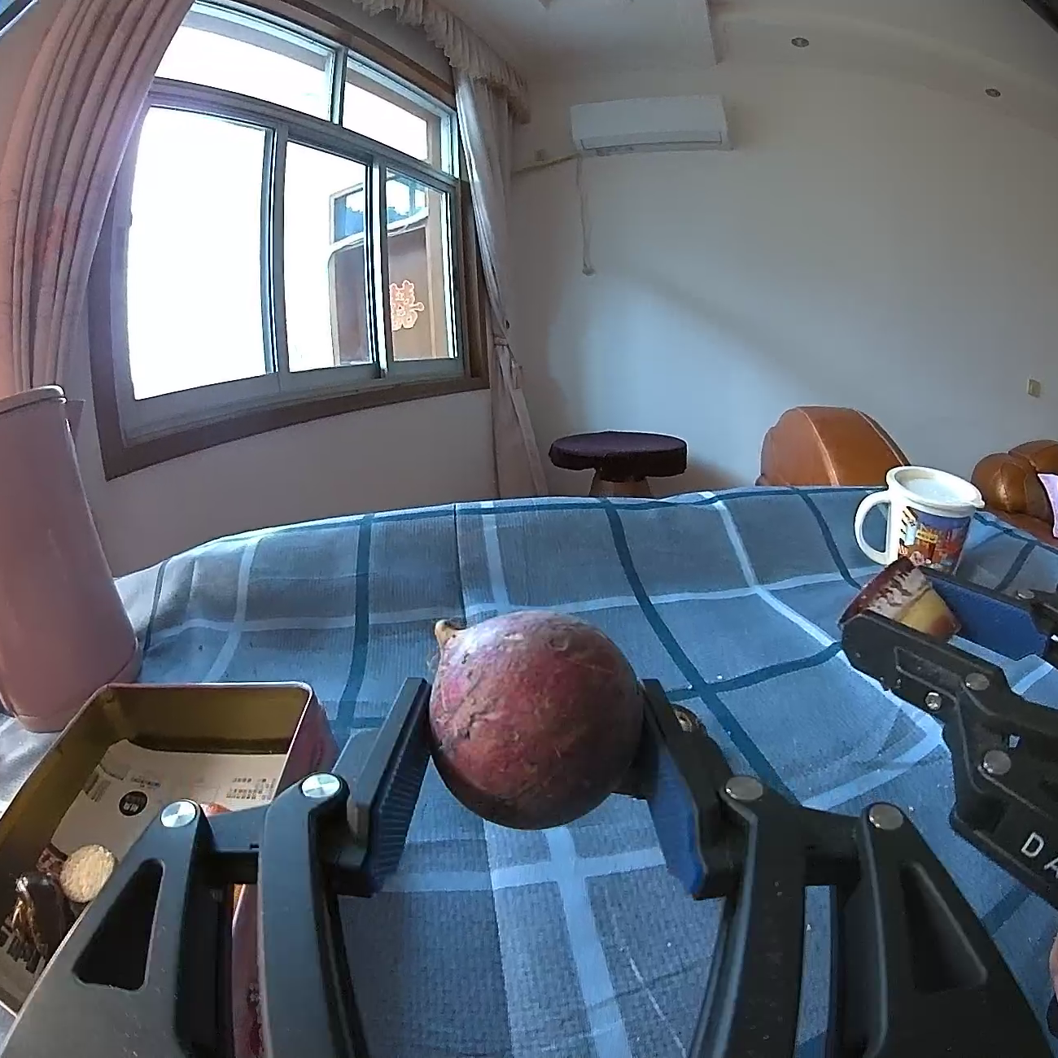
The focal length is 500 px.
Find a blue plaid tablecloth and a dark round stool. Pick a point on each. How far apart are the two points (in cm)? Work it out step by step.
Blue plaid tablecloth: pixel (565, 570), depth: about 38.6 cm
Dark round stool: pixel (618, 452), depth: about 206.0 cm
Difference in the image plane: about 58.4 cm
Depth difference = 206.0 - 38.6 = 167.4 cm
Distance = sqrt(difference in the image plane^2 + depth difference^2) = sqrt(58.4^2 + 167.4^2) = 177.3 cm
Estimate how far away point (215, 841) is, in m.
0.06
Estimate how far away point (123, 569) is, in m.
0.84
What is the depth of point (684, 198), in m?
1.93
